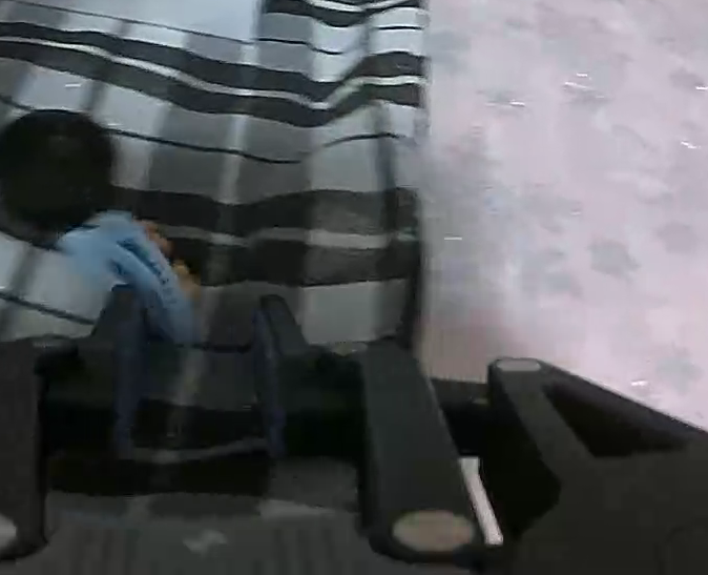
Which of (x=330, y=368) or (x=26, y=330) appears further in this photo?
(x=26, y=330)

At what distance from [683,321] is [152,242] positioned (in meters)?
0.15

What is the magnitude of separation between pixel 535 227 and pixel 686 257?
0.05 metres

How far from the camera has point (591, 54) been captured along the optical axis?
29.7 cm

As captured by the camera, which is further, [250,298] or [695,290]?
[695,290]

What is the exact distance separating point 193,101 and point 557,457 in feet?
0.58

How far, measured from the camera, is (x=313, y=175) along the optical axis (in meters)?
0.20

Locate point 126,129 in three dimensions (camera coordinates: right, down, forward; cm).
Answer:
(-6.3, -4.4, 20.9)

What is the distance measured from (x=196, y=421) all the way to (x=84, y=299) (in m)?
0.04

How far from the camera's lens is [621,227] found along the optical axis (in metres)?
0.23

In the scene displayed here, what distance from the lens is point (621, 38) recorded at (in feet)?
1.02

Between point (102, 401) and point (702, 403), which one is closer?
point (102, 401)

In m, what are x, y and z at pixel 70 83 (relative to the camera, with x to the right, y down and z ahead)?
(-0.083, -0.059, 0.213)

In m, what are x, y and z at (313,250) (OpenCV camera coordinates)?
(-0.010, -0.009, 0.193)

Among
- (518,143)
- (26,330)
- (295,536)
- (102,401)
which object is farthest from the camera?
(518,143)

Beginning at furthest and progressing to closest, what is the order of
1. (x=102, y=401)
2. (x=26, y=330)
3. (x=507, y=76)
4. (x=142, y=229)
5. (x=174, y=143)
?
(x=507, y=76), (x=174, y=143), (x=142, y=229), (x=26, y=330), (x=102, y=401)

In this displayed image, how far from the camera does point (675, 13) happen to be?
340mm

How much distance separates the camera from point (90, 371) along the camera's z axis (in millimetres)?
95

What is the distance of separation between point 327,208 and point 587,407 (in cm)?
12.3

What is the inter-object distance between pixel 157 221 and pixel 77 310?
3.4 centimetres

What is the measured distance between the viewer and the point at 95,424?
0.09m

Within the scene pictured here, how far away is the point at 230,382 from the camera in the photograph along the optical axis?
17.0cm

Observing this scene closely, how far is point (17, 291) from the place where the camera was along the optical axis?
0.557ft
